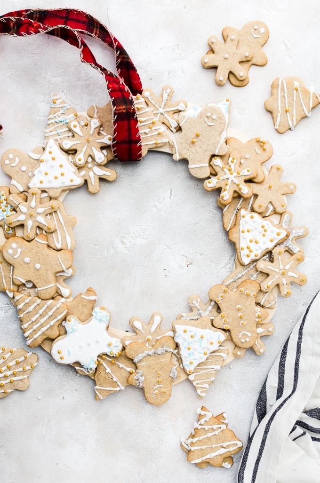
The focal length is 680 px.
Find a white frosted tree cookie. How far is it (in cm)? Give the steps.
Location: (211, 441)
Opposite edges: (203, 406), (216, 466)
Apparent span = √((216 − 203)² + (466 − 406)²) = 61 px
Real span ≈ 6.9 cm
Depth = focal length × real span ÷ apparent span = 680 × 6.9 ÷ 61 = 76.9 cm
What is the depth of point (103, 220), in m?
0.773
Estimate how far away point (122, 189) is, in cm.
77.3
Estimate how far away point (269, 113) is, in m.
0.783
